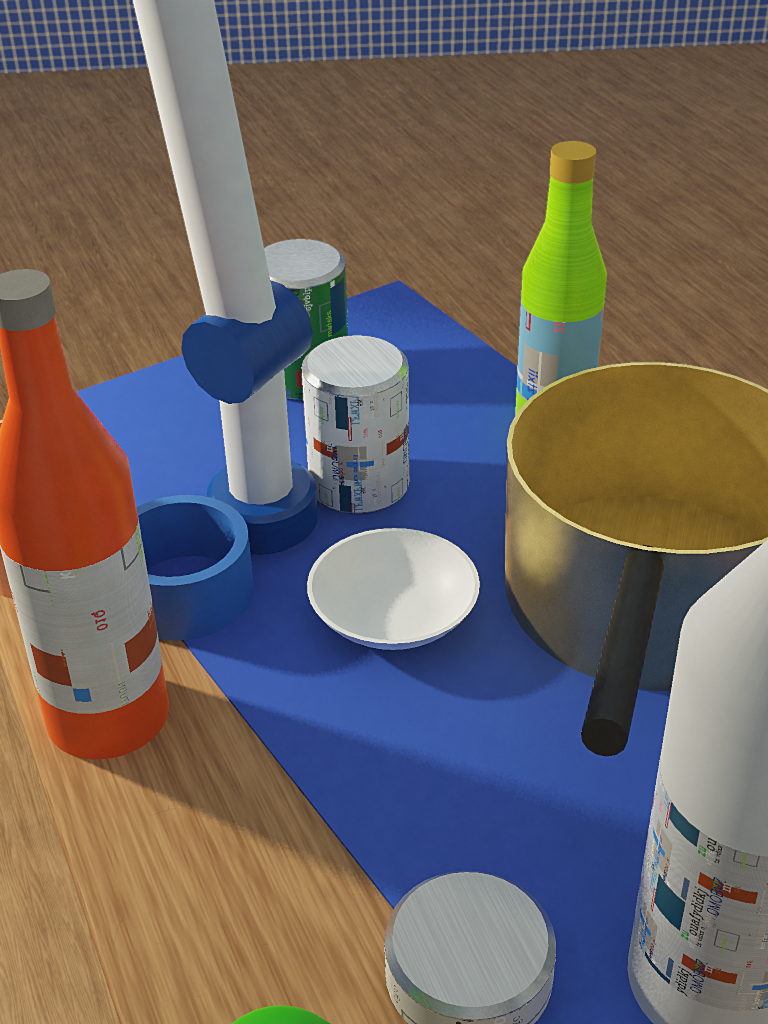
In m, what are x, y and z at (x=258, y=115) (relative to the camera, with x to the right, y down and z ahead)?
(-0.324, -1.025, 3.575)

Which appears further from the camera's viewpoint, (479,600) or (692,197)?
(692,197)

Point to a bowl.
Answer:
[393,587]

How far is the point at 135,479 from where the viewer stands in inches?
40.85

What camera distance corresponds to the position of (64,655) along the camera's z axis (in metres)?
0.773

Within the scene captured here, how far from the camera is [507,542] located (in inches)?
35.39

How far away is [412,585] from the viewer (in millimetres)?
934

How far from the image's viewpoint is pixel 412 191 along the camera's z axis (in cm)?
321.8

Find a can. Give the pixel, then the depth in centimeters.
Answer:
[357,423], 94.5 centimeters

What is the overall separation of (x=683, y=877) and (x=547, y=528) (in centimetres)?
26.6

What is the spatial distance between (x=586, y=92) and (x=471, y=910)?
3271mm

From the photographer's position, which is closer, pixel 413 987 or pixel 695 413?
pixel 413 987

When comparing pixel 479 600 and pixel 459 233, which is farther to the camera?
pixel 459 233

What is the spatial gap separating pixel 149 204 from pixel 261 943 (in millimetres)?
2677

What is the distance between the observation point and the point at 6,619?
36.40 inches

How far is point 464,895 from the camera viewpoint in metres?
0.704

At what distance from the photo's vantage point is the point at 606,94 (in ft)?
11.948

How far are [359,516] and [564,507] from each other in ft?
0.484

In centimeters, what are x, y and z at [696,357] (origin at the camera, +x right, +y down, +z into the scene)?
(59.8, -29.5, 264.6)
